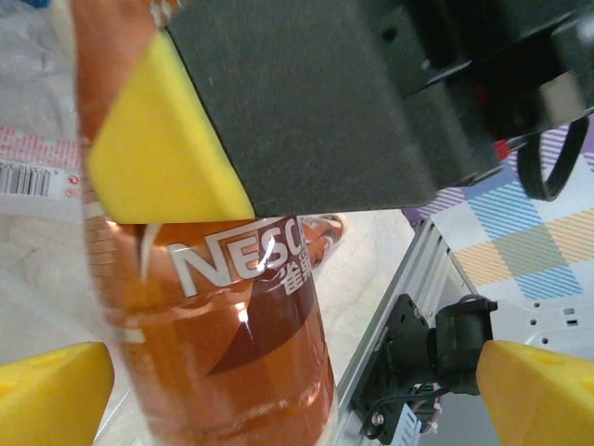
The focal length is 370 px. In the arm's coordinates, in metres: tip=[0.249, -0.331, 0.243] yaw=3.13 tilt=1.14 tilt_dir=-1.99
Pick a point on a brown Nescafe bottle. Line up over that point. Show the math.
Brown Nescafe bottle: pixel (211, 307)
Going straight down, the gripper lands at: (294, 362)
Error right in the image ≈ -0.026 m
Error up in the image ≈ 0.008 m
Image right, in the arm's axes = (cos(yaw), sin(yaw)) = (cos(3.13), sin(3.13)) = (-1.000, 0.012)
Image up, in the arm's axes = (-sin(yaw), cos(yaw)) = (-0.012, -1.000)
Move = error right · image right + error up · image up = -0.026 · (-1.000, 0.012) + 0.008 · (-0.012, -1.000) = (0.026, -0.008) m
Goal = tip + move = (0.249, -0.331) + (0.026, -0.008) = (0.275, -0.339) m
Distance to move = √(0.026² + (-0.008)²) = 0.027 m
Already lined up (within 0.02 m)? 0.027 ≥ 0.02, so no
